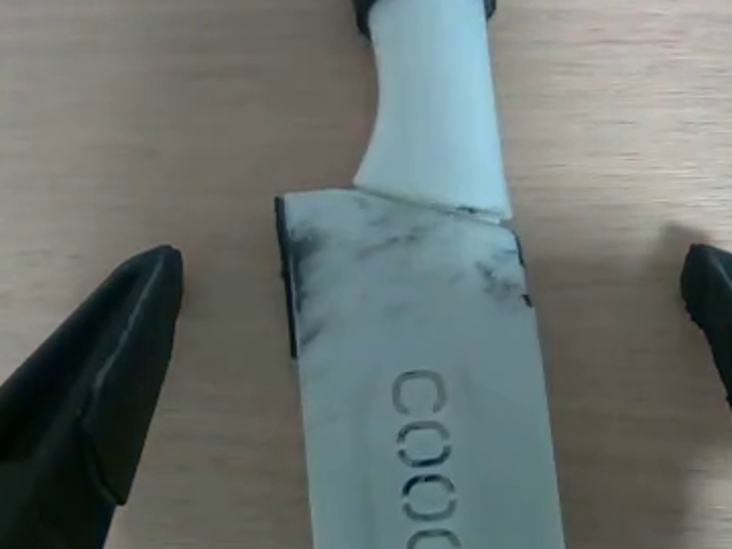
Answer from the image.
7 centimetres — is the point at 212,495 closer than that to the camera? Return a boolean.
False
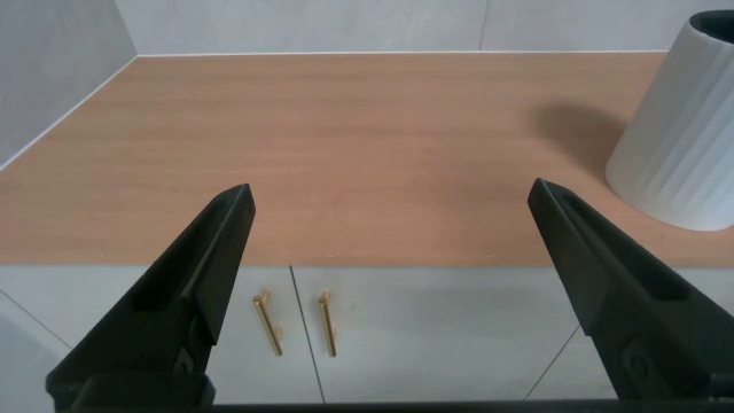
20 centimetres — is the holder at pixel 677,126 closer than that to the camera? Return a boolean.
False
